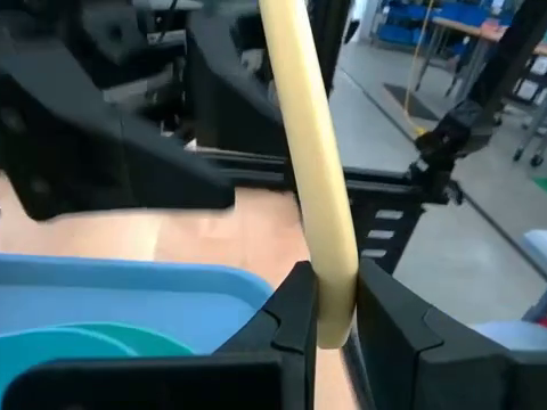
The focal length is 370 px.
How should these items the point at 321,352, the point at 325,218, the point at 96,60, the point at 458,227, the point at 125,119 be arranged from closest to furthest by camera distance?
the point at 325,218
the point at 125,119
the point at 96,60
the point at 321,352
the point at 458,227

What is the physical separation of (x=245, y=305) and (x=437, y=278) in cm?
173.9

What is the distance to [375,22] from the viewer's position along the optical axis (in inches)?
224.11

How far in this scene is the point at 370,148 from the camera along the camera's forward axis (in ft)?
9.98

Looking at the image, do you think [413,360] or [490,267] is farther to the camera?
[490,267]

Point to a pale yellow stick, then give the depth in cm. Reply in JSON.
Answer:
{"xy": [310, 171], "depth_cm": 9.6}

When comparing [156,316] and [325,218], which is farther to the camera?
[156,316]

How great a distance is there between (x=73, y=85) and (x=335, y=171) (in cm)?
9.2

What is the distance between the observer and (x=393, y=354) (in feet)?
0.23

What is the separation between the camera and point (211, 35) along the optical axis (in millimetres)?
166

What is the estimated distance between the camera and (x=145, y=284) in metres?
0.37

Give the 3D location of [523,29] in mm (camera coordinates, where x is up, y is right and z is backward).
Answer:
(235, 334, -470)

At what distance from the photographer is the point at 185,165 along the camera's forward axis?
115 millimetres

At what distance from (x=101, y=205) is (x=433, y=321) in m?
0.12

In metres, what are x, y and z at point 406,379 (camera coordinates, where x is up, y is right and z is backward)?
(-0.031, 0.024, -0.064)

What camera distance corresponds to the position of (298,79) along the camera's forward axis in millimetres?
96

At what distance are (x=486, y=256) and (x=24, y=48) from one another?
7.879 ft

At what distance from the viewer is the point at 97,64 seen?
0.16 metres
